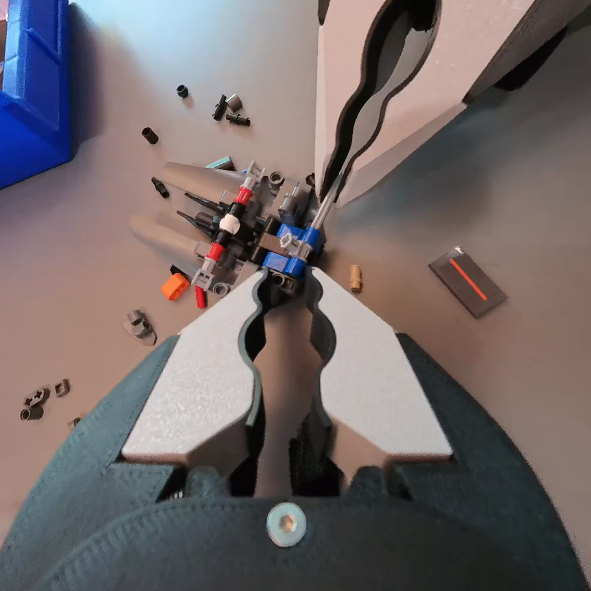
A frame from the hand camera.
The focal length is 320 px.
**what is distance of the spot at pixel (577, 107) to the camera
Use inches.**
6.3in

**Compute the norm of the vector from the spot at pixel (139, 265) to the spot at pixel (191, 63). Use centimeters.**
15.4cm

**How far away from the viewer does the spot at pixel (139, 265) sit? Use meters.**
0.195m

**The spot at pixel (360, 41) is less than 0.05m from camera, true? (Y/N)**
N

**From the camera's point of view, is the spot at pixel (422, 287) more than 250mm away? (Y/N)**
N

